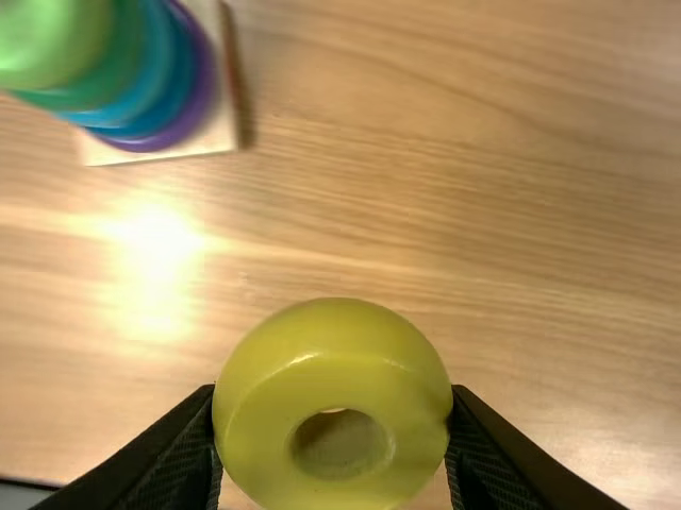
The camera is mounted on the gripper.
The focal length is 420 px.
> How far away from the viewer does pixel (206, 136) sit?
About 21.9 centimeters
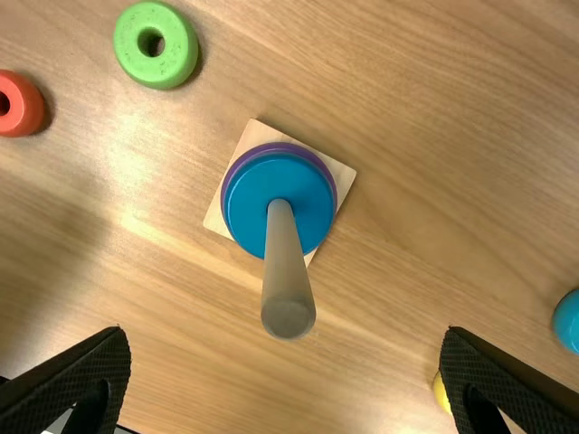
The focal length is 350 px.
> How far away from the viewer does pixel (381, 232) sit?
About 27.7 centimeters
